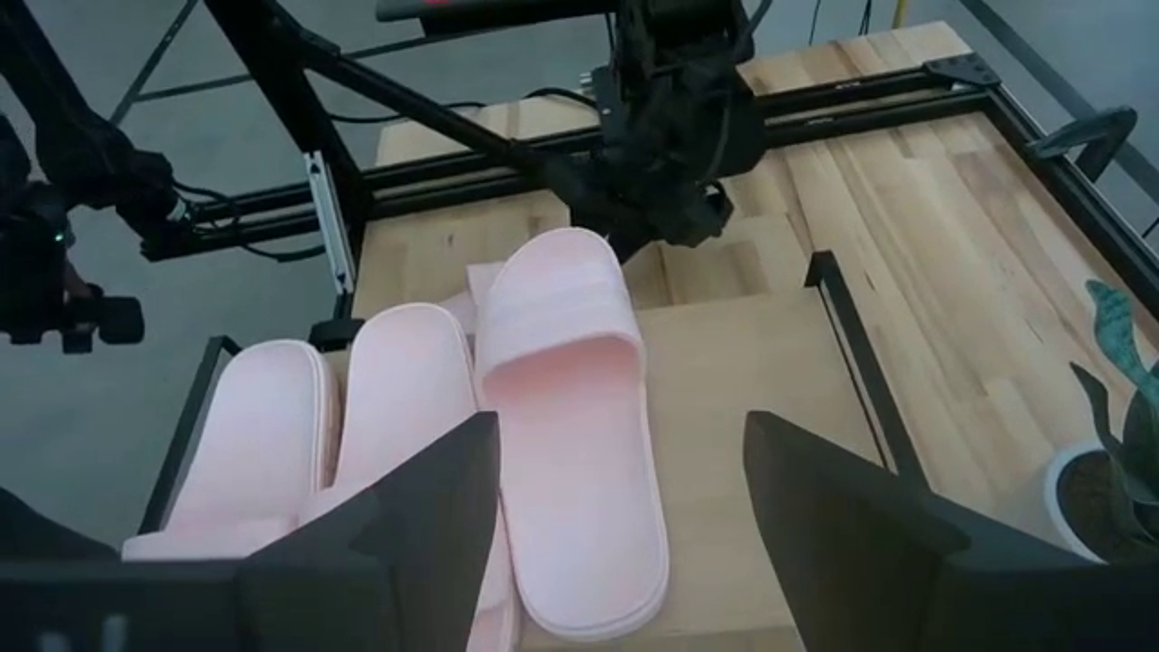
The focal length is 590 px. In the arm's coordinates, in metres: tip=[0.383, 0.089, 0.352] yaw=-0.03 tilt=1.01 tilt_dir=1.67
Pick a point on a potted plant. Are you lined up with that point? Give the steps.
Potted plant: pixel (1112, 506)
Going straight down, the gripper lands at: (690, 635)
Error right in the picture ≈ 0.249 m
Error up in the picture ≈ 0.070 m
Picture right, in the arm's axes = (cos(yaw), sin(yaw)) = (cos(-0.03), sin(-0.03)) = (1.000, -0.030)
Picture up, in the arm's axes = (-sin(yaw), cos(yaw)) = (0.030, 1.000)
Move = error right × picture right + error up × picture up = 0.249 × (1.000, -0.030) + 0.070 × (0.030, 1.000) = (0.251, 0.063) m
Goal = tip + move = (0.383, 0.089) + (0.251, 0.063) = (0.634, 0.152) m
Distance to move = √(0.251² + 0.063²) = 0.259 m
Lined up (within 0.02 m)? 0.259 ≥ 0.02, so no
